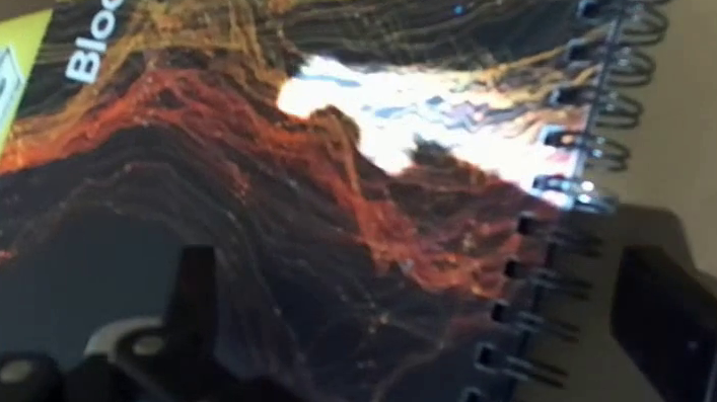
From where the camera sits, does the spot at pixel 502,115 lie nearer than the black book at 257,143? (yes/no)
Yes
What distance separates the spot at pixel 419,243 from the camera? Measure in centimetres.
Approximately 15.3 cm
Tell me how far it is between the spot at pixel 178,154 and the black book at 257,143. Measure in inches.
Approximately 0.9 in
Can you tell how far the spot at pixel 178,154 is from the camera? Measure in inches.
Approximately 7.1 in
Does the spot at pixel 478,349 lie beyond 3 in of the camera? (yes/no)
Yes
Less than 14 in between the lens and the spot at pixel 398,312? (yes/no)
Yes
